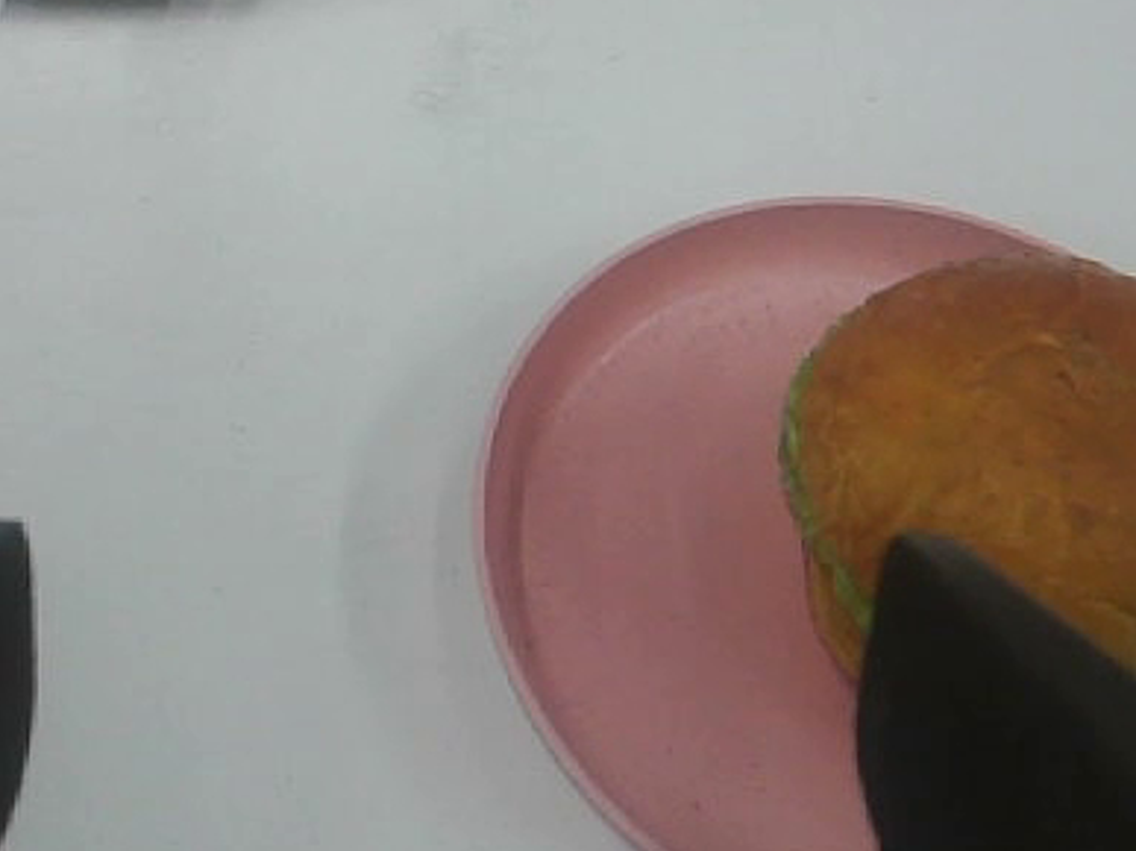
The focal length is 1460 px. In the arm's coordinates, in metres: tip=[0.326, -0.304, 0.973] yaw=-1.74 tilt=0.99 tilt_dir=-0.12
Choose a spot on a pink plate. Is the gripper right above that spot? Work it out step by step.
Pink plate: pixel (650, 541)
Spot straight below the gripper: below the picture
Offset right in the picture ≈ 0.038 m
Offset up in the picture ≈ 0.115 m
Picture right, in the arm's axes = (cos(yaw), sin(yaw)) = (cos(-1.74), sin(-1.74)) = (-0.168, -0.986)
Picture up, in the arm's axes = (-sin(yaw), cos(yaw)) = (0.986, -0.168)
Move = offset right × picture right + offset up × picture up = 0.038 × (-0.168, -0.986) + 0.115 × (0.986, -0.168) = (0.107, -0.057) m
Goal = tip + move = (0.326, -0.304) + (0.107, -0.057) = (0.433, -0.361) m
Length of the move = √(0.107² + (-0.057)²) = 0.121 m
Lined up (within 0.02 m)? 0.121 ≥ 0.02, so no
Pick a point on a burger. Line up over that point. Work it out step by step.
Burger: pixel (1034, 435)
Spot straight below the gripper: below the picture
Offset right in the picture ≈ 0.105 m
Offset up in the picture ≈ 0.092 m
Picture right, in the arm's axes = (cos(yaw), sin(yaw)) = (cos(-1.74), sin(-1.74)) = (-0.168, -0.986)
Picture up, in the arm's axes = (-sin(yaw), cos(yaw)) = (0.986, -0.168)
Move = offset right × picture right + offset up × picture up = 0.105 × (-0.168, -0.986) + 0.092 × (0.986, -0.168) = (0.073, -0.119) m
Goal = tip + move = (0.326, -0.304) + (0.073, -0.119) = (0.399, -0.423) m
Length of the move = √(0.073² + (-0.119)²) = 0.140 m
Lined up before the move (within 0.02 m)? 0.140 ≥ 0.02, so no
